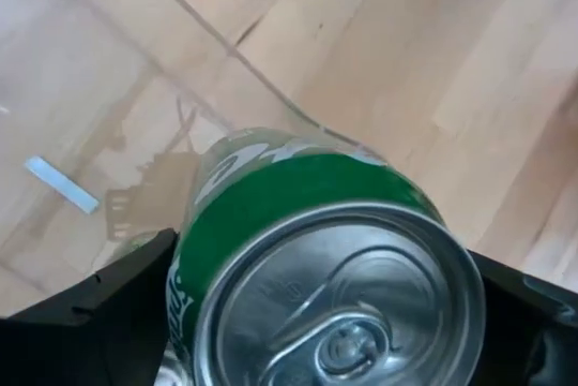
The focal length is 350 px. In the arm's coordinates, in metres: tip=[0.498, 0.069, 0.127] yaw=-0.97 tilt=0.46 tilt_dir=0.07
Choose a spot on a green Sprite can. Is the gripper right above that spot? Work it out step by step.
Green Sprite can: at (325, 294)
Going straight down, the gripper lands at: (297, 250)
Error right in the picture: about -0.009 m (measured in the arm's xy plane; from this camera angle, the point appears right of the landing spot)
Error up in the picture: about -0.004 m
Picture right, in the arm's axes = (cos(yaw), sin(yaw)) = (cos(-0.97), sin(-0.97)) = (0.565, -0.825)
Picture up, in the arm's axes = (-sin(yaw), cos(yaw)) = (0.825, 0.565)
Move = error right * picture right + error up * picture up = -0.009 * (0.565, -0.825) + (-0.004) * (0.825, 0.565) = (-0.008, 0.005) m
Goal = tip + move = (0.498, 0.069) + (-0.008, 0.005) = (0.490, 0.074) m
Distance to move = sqrt((-0.008)^2 + 0.005^2) = 0.009 m
Lined up (within 0.02 m)? 0.009 < 0.02, so yes
